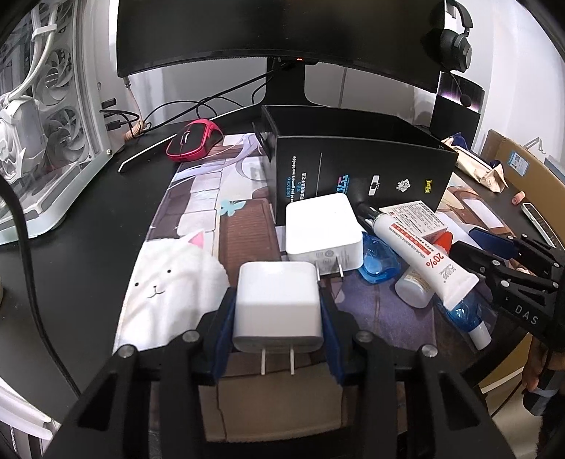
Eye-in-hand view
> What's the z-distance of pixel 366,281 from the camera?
14.1 cm.
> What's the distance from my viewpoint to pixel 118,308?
11.6 cm.
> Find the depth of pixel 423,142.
20.0 cm.
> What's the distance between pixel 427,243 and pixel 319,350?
9.4 cm.
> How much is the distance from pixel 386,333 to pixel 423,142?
20.5 cm.
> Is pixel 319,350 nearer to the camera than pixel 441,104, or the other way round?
Pixel 319,350.
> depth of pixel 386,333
11.2 cm.
